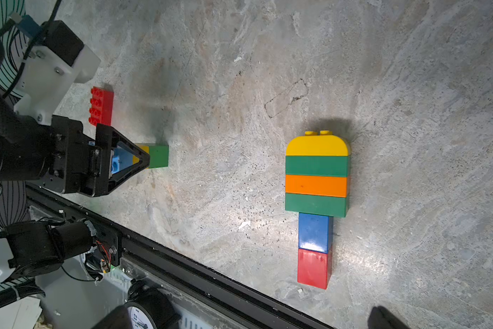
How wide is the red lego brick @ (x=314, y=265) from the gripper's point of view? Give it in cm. 3.4 cm.
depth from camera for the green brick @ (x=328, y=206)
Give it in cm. 24.5 cm.
